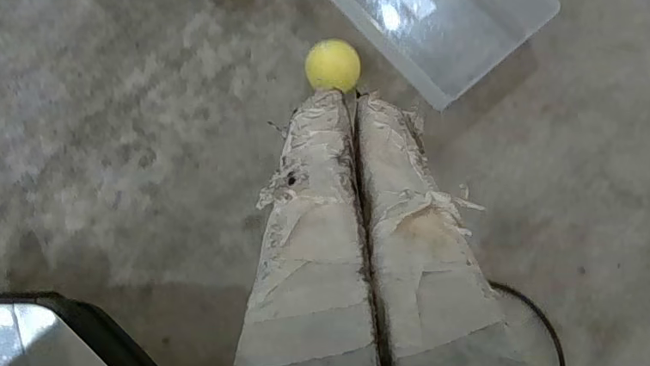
What depth would a depth sensor at the camera report for point (205, 299)?
The depth is 65.5 cm.
What distance separates point (480, 222) from the camera?
It's roughly 66.7 cm from the lens.
From this vantage point, how far off is point (584, 345)?
It's 64.2 cm away.
Estimate, in the real 3D scene, the distance from point (592, 275) to point (579, 92).
They're about 22.1 cm apart.
If I'm looking through this camera, how far away is point (435, 61)?
It's about 70.2 cm away.
